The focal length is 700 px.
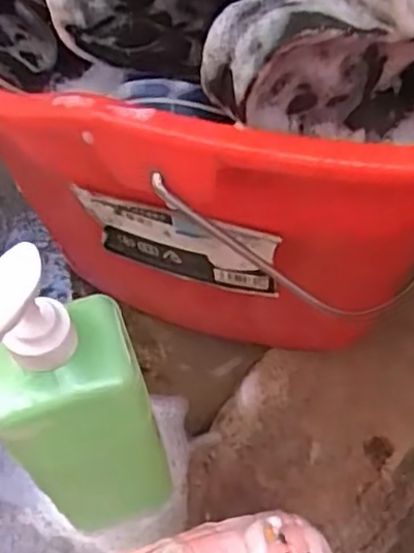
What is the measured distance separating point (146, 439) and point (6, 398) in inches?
3.42

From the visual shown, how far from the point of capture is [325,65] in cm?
35.9

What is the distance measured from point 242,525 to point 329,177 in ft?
0.834

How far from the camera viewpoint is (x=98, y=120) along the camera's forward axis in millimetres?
362

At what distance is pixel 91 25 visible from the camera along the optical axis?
400mm

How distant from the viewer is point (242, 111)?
342 millimetres

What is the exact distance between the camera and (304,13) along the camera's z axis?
0.332 m

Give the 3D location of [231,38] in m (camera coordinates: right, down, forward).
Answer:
(0.012, -0.111, 0.335)

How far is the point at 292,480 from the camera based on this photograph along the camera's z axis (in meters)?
0.552

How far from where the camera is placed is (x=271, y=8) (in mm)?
333

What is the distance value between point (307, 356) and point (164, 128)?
31.2 centimetres

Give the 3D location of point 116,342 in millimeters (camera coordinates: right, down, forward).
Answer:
(-50, 37, 390)

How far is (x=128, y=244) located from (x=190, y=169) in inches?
5.93

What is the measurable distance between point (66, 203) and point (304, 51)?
30.0 centimetres

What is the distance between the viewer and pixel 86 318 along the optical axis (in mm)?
394

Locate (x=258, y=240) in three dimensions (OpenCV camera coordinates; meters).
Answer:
(0.032, -0.021, 0.427)

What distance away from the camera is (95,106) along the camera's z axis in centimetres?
36.4
